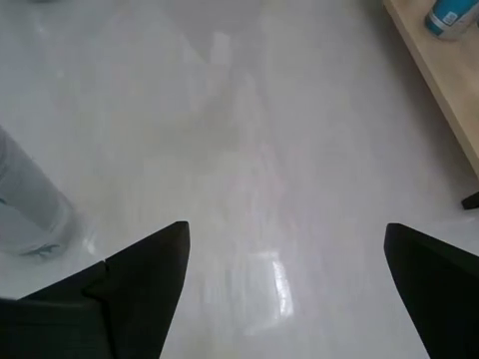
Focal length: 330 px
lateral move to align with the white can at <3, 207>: left 6 inches
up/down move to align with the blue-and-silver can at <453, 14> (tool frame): up 4 inches
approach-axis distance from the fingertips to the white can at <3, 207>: 2 inches
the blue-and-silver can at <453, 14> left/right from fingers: right 9 inches
